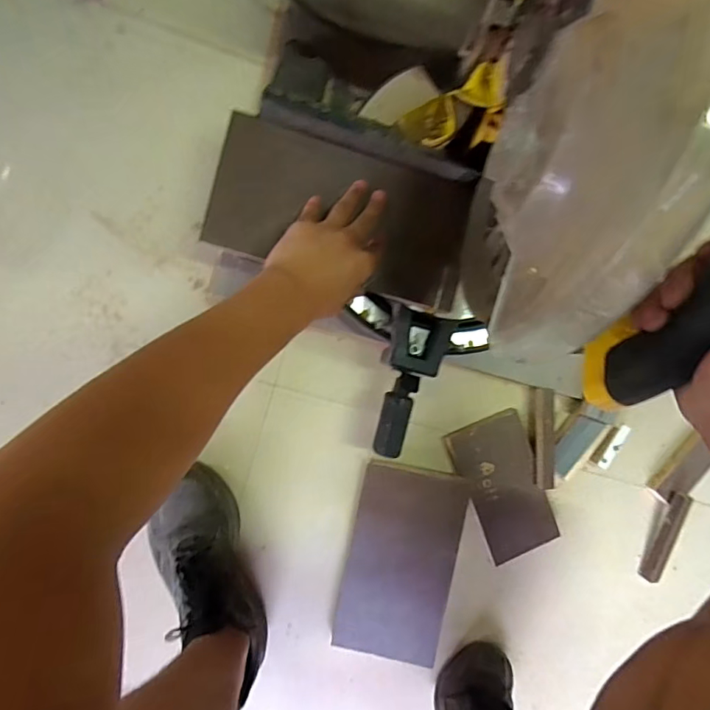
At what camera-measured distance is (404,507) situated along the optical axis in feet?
2.114

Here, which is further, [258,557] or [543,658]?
[543,658]

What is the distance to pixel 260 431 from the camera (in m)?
0.641

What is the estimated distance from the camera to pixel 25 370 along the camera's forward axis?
58.9 cm

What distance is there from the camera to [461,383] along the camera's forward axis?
665mm

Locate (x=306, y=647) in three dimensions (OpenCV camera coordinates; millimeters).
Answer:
(-68, 407, 669)

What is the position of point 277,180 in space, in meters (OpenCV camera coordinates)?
(-0.083, -0.187, 0.515)

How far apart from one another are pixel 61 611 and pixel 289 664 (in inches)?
22.62

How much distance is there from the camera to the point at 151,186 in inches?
23.06

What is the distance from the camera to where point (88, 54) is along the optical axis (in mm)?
574

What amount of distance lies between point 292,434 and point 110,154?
41.7 centimetres

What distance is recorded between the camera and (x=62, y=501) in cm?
20.5

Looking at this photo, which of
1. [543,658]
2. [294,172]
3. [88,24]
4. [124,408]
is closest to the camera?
[124,408]

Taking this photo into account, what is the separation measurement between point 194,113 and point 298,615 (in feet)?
2.218

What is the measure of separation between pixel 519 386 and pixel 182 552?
0.487 m

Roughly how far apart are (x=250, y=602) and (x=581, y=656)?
1.718 feet

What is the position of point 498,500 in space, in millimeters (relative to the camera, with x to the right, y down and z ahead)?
(201, 204, 674)

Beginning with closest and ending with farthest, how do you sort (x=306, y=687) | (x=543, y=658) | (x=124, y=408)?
1. (x=124, y=408)
2. (x=306, y=687)
3. (x=543, y=658)

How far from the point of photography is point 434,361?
0.556 m

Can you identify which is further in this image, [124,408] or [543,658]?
[543,658]

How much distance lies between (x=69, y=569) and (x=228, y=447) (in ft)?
1.462

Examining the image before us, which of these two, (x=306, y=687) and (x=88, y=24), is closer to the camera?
(x=88, y=24)

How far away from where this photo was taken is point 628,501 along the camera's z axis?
2.399 feet
